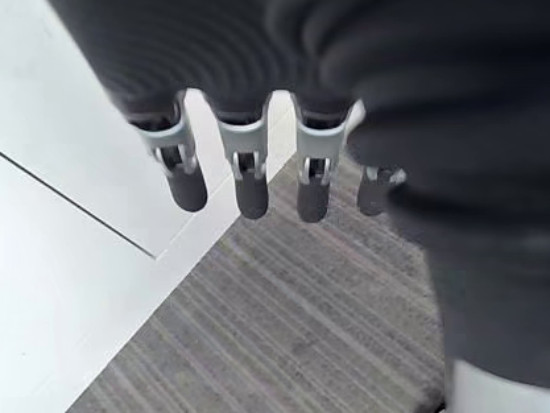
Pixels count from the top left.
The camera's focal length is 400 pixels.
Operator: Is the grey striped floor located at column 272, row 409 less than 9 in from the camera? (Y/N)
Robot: N
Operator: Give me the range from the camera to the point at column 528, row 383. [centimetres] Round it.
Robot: 5 cm
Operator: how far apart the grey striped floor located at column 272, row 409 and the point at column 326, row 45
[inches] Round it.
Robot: 22 in
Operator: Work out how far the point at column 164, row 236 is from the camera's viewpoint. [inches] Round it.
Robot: 26 in
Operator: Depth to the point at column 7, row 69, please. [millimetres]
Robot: 392 mm
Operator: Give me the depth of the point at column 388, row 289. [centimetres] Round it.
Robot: 55 cm
